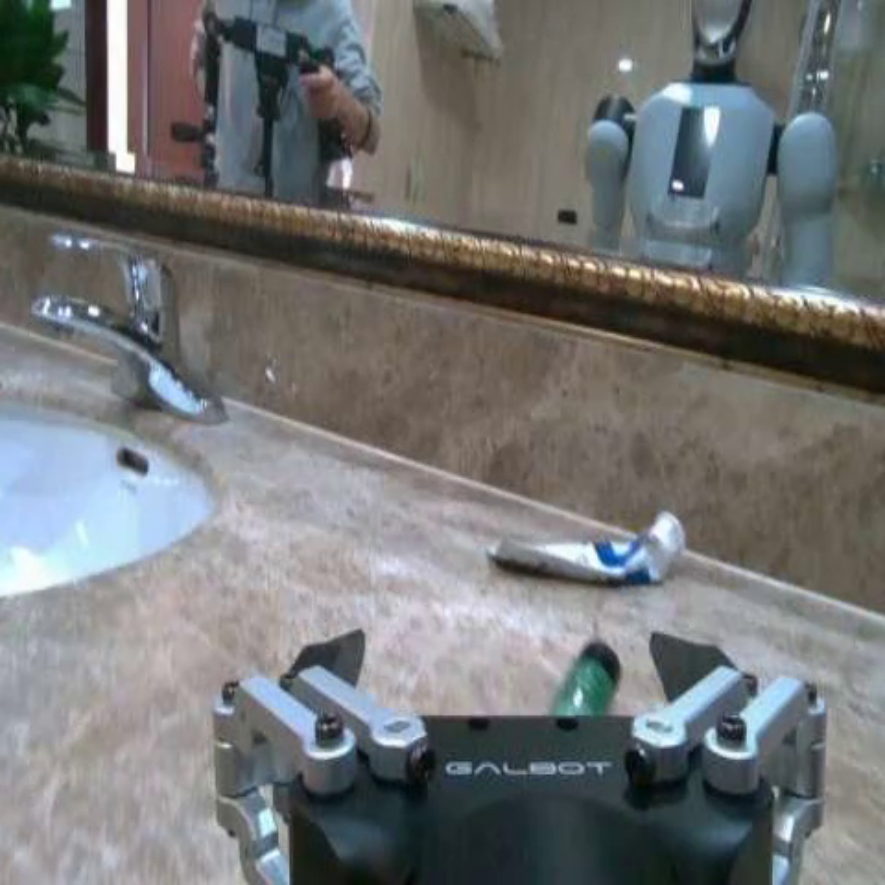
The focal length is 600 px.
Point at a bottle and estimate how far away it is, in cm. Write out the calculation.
Pixel: (592, 681)
Edges: (568, 674), (613, 696)
Apparent size = √((613 − 568)² + (696 − 674)²) = 50 px
Physical size ≈ 2.3 cm
Depth = focal length × physical size / apparent size = 600 × 2.3 / 50 = 27.6 cm
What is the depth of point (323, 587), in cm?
38.1
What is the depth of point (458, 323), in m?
0.58
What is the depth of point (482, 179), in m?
3.15
